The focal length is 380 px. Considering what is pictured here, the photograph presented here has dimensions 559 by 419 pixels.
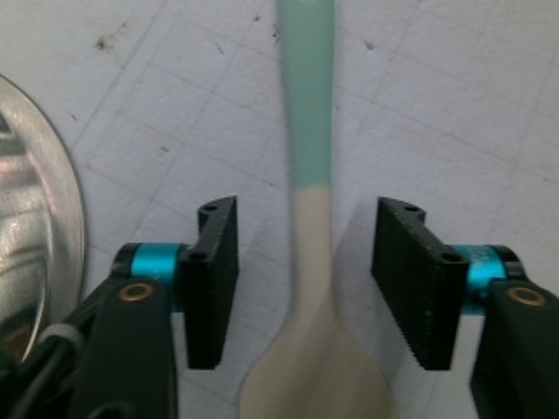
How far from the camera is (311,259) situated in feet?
0.36

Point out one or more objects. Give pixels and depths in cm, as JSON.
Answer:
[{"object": "spoon", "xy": [311, 131], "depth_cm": 11.9}]

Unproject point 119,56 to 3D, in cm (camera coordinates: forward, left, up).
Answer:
(12.4, 5.3, 5.1)

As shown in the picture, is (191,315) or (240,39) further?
(240,39)

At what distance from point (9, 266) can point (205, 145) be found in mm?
66

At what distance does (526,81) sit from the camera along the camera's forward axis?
12.5cm

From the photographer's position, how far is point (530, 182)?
0.12 m

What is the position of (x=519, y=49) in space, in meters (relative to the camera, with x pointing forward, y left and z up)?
(0.127, -0.080, 0.053)

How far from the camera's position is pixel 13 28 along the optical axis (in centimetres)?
12.6

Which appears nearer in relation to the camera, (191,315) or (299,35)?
(191,315)

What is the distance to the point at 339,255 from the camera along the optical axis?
111 millimetres

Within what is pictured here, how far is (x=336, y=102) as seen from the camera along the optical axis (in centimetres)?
12.2

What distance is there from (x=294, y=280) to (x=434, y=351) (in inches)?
1.85

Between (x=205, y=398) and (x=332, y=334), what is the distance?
0.04 meters

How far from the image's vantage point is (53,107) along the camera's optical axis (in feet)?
0.39

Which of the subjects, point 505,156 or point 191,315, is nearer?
point 191,315

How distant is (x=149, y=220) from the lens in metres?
0.11

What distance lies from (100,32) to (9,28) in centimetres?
3.1
